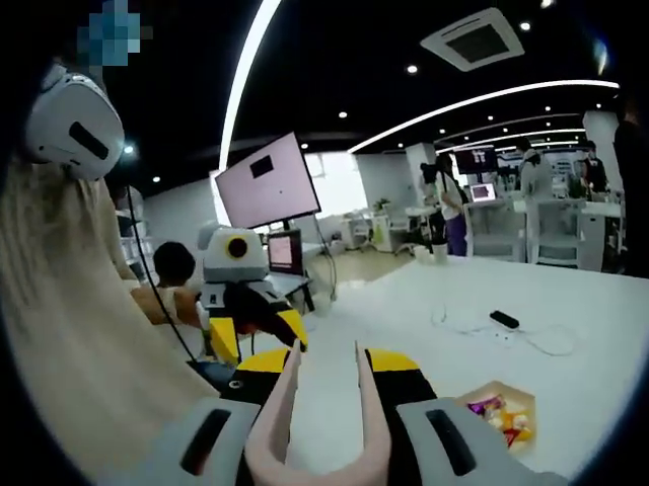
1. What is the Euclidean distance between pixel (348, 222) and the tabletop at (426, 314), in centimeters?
430.3 cm
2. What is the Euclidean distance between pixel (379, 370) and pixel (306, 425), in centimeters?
42.8 cm
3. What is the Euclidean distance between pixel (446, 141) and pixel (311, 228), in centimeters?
485.7 cm
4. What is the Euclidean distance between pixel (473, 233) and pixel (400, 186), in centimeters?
483.9 cm
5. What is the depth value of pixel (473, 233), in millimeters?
1507 mm
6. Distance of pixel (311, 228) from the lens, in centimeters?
503.7 cm
